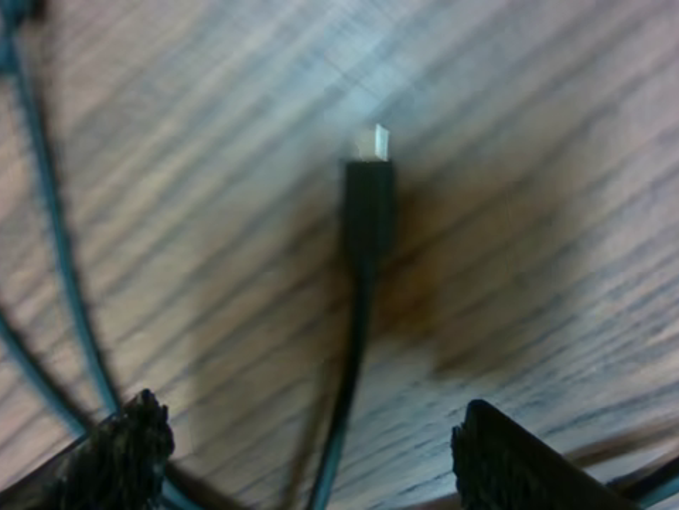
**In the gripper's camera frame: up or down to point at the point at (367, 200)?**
Up

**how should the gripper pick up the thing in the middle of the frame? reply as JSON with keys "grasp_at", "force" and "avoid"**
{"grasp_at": "the sides of the black housing", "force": "light", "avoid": "squeezing or bending the metal tip"}

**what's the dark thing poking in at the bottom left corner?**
a rough black gripper finger

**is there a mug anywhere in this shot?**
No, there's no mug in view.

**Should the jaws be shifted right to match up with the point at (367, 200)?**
Yep

